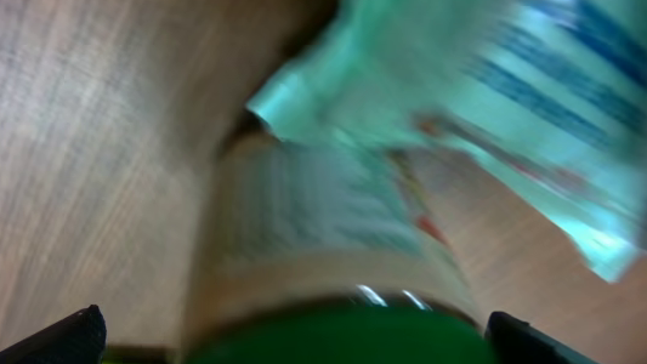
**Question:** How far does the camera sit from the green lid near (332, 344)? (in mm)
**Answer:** The depth is 63 millimeters.

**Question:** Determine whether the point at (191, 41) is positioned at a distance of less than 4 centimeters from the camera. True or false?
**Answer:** False

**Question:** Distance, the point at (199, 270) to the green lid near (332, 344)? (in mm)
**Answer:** About 37 millimeters.

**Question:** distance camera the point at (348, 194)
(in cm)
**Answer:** 8.7 centimeters from the camera.

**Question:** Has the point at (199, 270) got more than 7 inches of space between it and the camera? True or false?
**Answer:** False

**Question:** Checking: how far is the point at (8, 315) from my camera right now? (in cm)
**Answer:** I'd estimate 15.7 centimeters.

